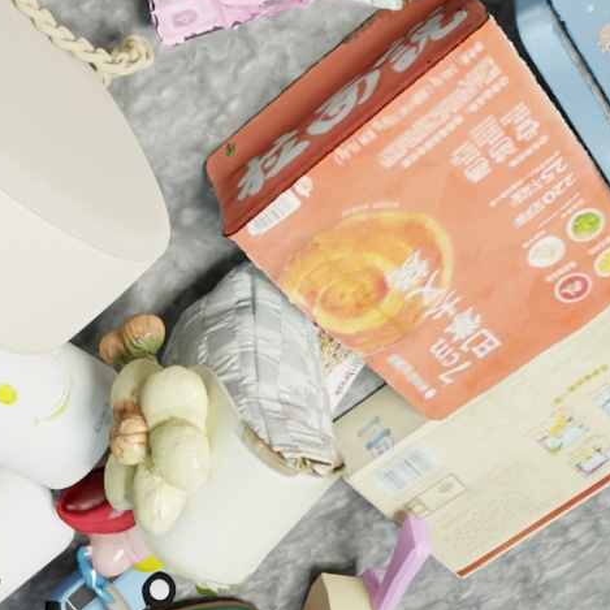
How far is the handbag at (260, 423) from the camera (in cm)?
64.6
